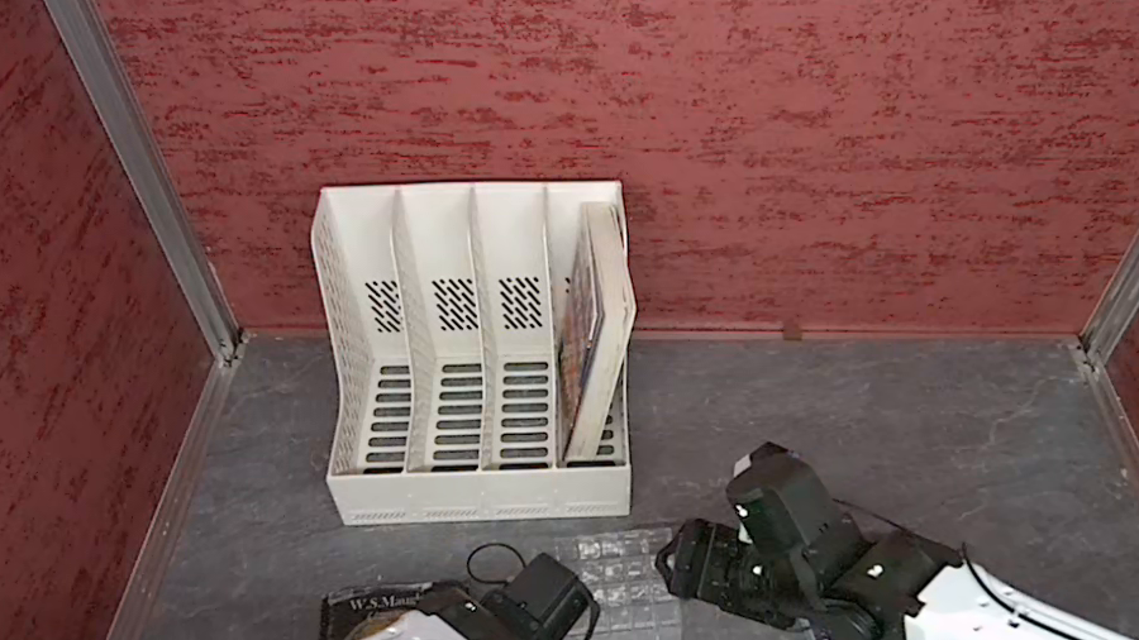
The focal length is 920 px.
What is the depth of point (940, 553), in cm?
60.5
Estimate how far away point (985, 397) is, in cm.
117.9
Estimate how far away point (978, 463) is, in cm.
110.8
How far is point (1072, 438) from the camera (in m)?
1.141
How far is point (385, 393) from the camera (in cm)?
118.8
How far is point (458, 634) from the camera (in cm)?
62.7
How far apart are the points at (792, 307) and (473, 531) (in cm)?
52.4
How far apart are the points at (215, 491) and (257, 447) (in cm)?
7.4
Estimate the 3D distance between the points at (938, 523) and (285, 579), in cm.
74.0
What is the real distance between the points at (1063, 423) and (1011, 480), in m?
0.129
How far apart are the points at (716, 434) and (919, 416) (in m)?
0.260
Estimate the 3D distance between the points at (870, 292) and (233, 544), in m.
0.847
